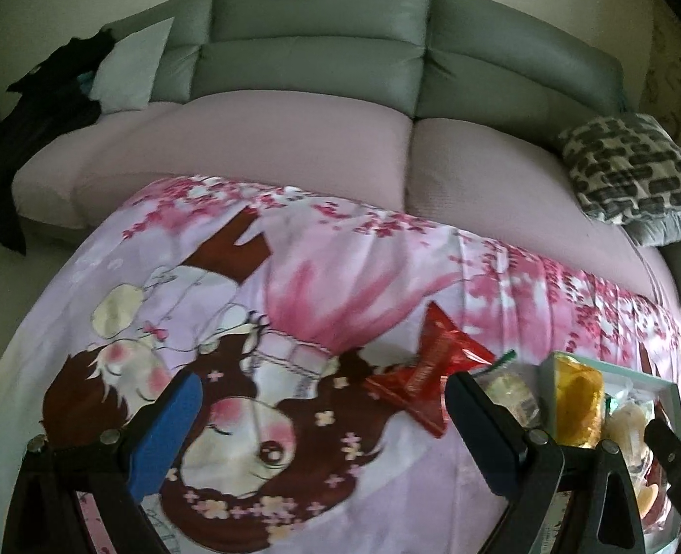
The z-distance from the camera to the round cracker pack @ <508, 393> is 20cm.
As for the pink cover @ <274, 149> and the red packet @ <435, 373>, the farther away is the pink cover.
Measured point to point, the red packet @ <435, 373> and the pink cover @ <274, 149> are 45cm apart.
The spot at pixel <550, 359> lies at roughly 22cm from the camera.
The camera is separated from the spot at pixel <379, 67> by 72cm.
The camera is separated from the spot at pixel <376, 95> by 76cm.
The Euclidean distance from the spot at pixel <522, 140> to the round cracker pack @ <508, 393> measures 78cm.
